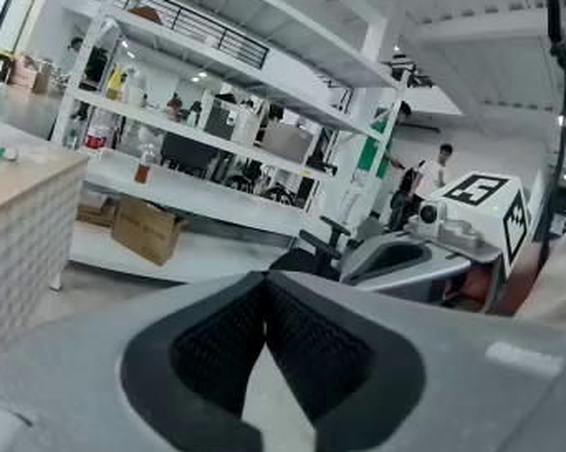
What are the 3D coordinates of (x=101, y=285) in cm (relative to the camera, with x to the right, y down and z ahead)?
(-106.2, 41.8, 134.6)

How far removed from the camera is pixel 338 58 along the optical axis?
149.4 centimetres

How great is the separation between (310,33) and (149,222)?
155.7 centimetres

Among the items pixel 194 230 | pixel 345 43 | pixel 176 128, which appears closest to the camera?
pixel 176 128

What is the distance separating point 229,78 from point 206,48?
627 mm

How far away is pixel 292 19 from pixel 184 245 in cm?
175.9

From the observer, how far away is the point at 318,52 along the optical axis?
1.497 metres

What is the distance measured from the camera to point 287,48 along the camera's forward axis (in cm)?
163.3

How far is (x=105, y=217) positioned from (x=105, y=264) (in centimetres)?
38.5

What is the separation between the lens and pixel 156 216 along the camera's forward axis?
4.634 feet

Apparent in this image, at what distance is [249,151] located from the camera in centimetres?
132.9

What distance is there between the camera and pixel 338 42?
1.236 metres

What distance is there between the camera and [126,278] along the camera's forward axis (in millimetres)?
1511

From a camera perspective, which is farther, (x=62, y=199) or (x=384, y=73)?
(x=384, y=73)

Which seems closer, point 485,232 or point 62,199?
point 485,232

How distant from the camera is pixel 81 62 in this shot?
29.80 inches

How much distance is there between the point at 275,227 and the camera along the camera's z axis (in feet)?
5.359

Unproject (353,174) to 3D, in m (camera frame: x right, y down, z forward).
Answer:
(0.671, -0.464, 2.307)

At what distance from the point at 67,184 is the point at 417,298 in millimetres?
1128

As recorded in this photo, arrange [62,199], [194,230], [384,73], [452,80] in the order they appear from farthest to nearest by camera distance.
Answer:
[452,80]
[194,230]
[384,73]
[62,199]

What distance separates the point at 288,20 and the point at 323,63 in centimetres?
63.6

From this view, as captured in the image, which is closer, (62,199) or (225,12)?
(62,199)

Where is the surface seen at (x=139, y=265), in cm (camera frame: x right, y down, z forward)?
(-84.4, 27.5, 141.9)
